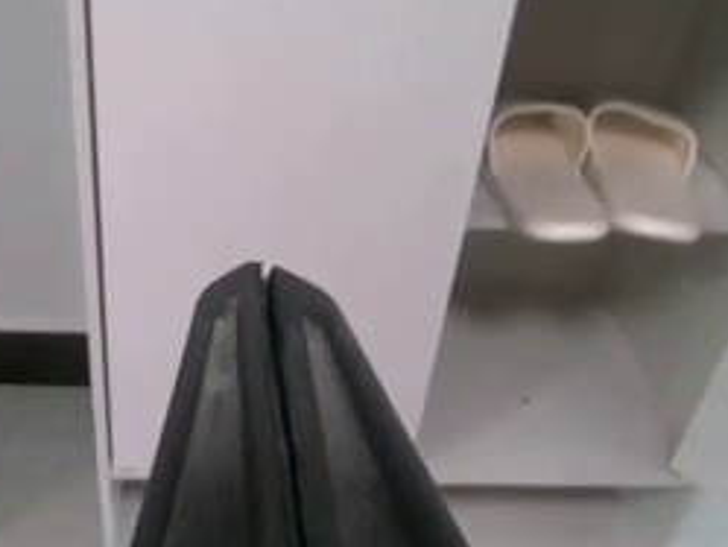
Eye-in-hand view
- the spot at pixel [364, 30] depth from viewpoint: 55.3 centimetres.
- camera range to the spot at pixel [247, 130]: 57.6 centimetres.
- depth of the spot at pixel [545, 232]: 68.4 centimetres.
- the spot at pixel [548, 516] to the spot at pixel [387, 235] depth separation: 25.6 centimetres.
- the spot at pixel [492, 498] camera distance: 89.2 centimetres.
